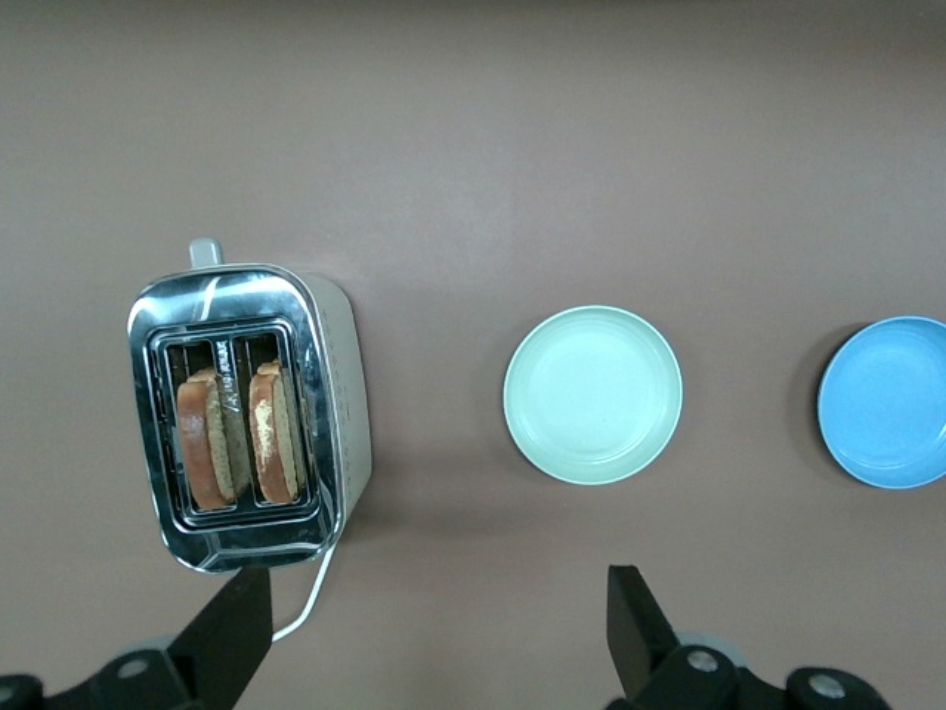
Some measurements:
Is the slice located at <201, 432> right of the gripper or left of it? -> left
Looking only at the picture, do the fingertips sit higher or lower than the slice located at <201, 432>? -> lower
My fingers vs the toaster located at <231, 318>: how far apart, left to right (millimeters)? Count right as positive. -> -182
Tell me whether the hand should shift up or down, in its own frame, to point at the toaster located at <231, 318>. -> up
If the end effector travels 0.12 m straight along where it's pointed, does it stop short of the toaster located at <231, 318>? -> yes
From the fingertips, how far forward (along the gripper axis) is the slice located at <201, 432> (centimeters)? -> 24.8
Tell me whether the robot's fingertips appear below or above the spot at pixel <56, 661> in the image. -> above
